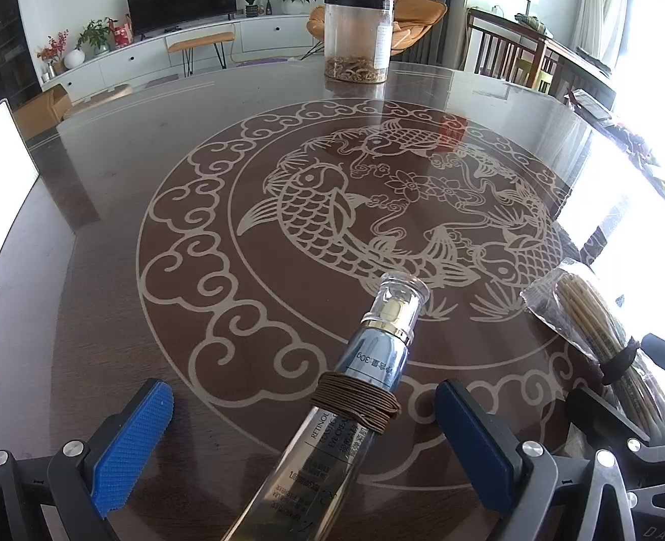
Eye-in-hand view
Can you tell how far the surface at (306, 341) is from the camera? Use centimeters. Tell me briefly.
It's roughly 12.9 cm from the lens.
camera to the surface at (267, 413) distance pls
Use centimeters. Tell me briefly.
Close to 10.8 cm.
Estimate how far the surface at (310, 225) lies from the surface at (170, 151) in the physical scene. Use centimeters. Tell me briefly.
roughly 14.8 cm
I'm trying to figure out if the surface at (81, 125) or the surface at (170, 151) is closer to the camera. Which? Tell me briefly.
The surface at (170, 151), by the look of it.
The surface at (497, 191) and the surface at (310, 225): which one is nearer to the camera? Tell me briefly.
Going with the surface at (310, 225).
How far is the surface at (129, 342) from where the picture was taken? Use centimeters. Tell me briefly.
Looks like 11.9 cm.
